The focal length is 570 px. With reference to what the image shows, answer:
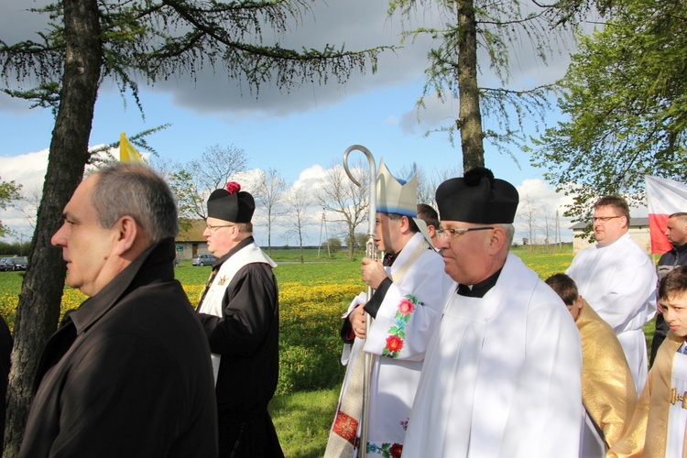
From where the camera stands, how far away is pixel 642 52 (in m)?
10.8

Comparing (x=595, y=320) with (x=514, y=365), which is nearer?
(x=514, y=365)

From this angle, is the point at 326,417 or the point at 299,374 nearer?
the point at 326,417

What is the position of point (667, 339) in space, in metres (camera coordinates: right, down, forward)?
(1.87, 0.64, 3.31)

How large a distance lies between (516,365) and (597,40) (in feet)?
52.6

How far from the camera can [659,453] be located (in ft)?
9.97

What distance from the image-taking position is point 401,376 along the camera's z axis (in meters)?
3.35

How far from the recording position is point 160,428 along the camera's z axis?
4.68 ft

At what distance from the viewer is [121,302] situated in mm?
1578

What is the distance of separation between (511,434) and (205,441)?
1.06 meters

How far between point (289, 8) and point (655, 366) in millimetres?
4130

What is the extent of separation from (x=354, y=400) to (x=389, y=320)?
2.38 ft

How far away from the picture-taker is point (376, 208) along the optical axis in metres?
3.43

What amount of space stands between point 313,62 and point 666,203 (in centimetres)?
525

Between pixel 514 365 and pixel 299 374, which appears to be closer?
pixel 514 365

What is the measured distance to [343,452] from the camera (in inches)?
139

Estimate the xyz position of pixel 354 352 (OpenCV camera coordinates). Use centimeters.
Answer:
(7, 82, 383)

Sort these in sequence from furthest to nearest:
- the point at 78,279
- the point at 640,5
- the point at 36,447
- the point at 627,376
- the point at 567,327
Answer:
1. the point at 640,5
2. the point at 627,376
3. the point at 567,327
4. the point at 78,279
5. the point at 36,447

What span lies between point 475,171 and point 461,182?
0.26 feet

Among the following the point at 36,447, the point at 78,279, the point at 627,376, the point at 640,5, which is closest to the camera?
the point at 36,447

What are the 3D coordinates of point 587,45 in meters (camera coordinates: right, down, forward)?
(5.89, -4.43, 13.84)

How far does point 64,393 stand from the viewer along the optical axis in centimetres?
143

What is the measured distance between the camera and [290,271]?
4053 centimetres
